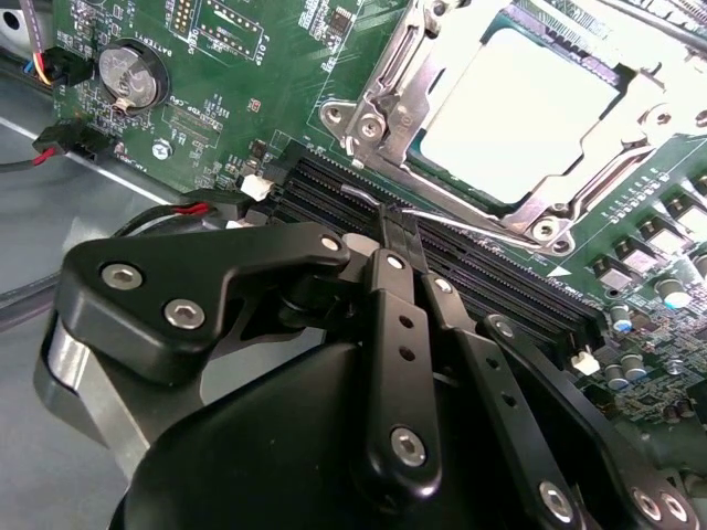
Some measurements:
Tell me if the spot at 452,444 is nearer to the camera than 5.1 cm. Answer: Nope
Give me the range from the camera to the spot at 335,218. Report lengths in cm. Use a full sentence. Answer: The picture puts the spot at 335,218 at a depth of 16.7 cm.
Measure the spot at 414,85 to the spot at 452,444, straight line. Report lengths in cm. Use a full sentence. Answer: Measured in 3D, the distance from the spot at 414,85 to the spot at 452,444 is 9.8 cm.
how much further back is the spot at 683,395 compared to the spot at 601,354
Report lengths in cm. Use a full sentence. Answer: The spot at 683,395 is more remote from the camera than the spot at 601,354 by 3.3 cm.
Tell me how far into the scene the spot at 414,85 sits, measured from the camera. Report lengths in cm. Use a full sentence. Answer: The camera sees the spot at 414,85 at a depth of 12.7 cm.
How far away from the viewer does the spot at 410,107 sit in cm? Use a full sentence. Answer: The distance from the camera to the spot at 410,107 is 13.1 cm.
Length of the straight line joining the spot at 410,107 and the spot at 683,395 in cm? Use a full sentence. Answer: Between the spot at 410,107 and the spot at 683,395, the distance is 18.4 cm.
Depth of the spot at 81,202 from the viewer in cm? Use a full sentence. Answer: The distance from the camera to the spot at 81,202 is 15.8 cm.
